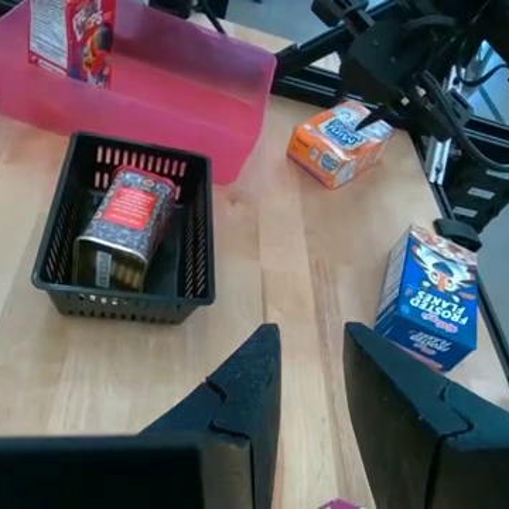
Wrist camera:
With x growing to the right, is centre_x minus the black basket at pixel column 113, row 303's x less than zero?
no
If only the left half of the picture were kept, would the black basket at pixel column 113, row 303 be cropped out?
no
